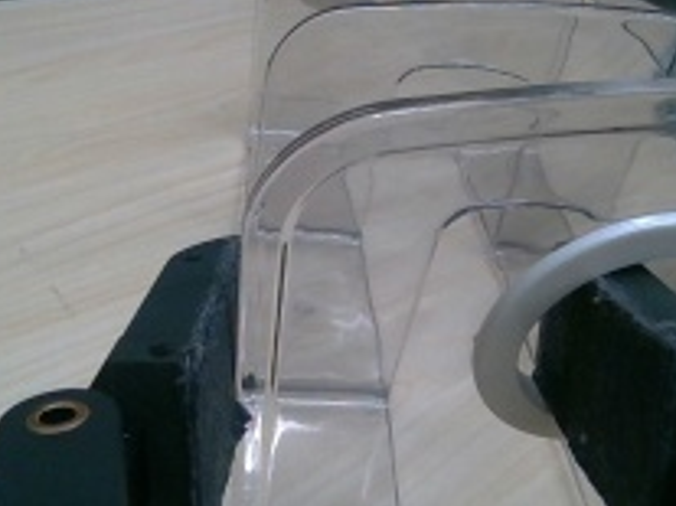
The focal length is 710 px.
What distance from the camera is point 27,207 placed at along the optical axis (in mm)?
283

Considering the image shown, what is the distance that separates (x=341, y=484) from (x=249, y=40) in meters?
0.303

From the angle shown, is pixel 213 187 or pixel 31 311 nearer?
pixel 31 311

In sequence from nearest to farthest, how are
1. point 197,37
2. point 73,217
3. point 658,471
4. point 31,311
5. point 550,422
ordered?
point 658,471 → point 550,422 → point 31,311 → point 73,217 → point 197,37

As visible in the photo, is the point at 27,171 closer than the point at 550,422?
No

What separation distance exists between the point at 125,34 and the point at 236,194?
0.577ft

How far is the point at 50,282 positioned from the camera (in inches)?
9.94

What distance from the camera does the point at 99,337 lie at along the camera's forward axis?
234 mm

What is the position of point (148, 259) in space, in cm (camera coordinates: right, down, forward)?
(-7.2, 0.2, 26.8)

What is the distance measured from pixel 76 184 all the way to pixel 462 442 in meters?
0.190

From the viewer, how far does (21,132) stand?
32.5 centimetres

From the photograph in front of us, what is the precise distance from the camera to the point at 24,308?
0.790ft

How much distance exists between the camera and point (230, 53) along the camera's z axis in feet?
1.362

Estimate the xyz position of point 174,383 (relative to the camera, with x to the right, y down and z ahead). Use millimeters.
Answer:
(-17, 13, 72)

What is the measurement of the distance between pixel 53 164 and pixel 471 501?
0.727 feet

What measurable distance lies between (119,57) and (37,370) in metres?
0.231

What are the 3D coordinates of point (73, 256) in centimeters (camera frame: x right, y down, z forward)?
(-9.9, 0.1, 26.4)

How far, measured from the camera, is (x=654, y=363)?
7.4 centimetres

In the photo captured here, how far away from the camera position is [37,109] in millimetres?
344

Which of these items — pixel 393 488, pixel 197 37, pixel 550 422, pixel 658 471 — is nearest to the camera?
pixel 658 471

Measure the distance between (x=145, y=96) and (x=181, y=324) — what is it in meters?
0.310

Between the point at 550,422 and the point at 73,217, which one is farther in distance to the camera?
the point at 73,217

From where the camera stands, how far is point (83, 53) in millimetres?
394
